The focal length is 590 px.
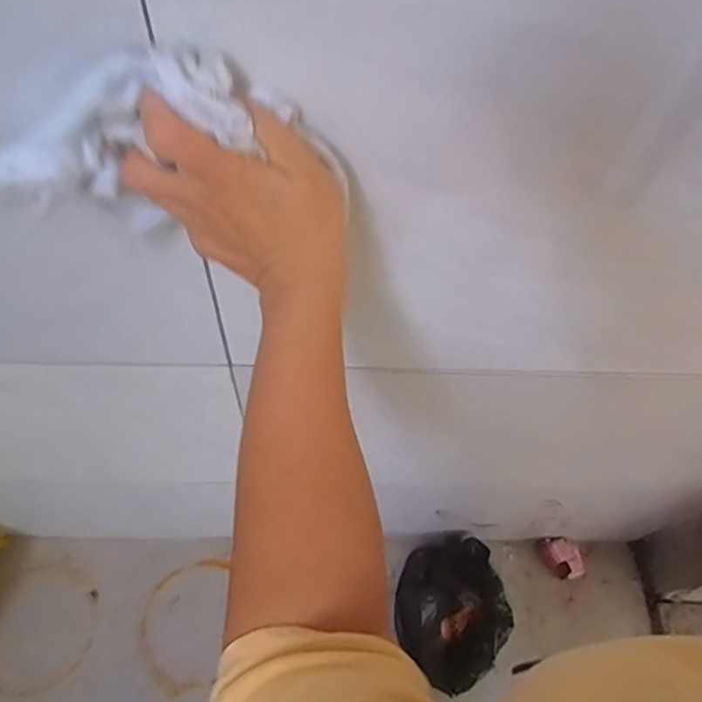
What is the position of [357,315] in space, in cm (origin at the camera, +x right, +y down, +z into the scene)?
(0.6, -3.3, 54.6)

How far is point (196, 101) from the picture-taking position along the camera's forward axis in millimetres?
288

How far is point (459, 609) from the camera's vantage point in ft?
3.765

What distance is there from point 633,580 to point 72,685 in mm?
1150

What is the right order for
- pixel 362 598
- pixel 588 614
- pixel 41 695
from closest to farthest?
pixel 362 598, pixel 41 695, pixel 588 614

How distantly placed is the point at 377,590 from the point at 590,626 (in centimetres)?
115.0

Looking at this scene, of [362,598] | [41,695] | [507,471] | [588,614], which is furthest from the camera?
[588,614]

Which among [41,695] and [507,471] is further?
[41,695]

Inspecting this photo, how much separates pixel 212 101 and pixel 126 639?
125.5 centimetres

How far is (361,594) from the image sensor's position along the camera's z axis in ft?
0.948

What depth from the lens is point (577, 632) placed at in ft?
4.072

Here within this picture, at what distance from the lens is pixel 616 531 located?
3.879 ft

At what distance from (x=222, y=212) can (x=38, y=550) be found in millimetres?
1174

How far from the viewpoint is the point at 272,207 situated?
1.019ft

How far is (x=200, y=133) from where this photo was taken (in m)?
0.297

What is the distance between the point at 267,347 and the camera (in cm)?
32.7

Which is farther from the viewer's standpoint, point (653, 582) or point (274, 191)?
point (653, 582)

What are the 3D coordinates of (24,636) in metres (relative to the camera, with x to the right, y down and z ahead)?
(-0.638, 0.557, 1.146)

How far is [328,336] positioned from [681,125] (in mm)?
239

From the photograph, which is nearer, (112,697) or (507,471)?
(507,471)

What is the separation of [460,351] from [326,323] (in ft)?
0.994

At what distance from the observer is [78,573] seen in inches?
47.62

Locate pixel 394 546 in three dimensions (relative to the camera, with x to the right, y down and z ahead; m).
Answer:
(0.092, 0.418, 1.272)
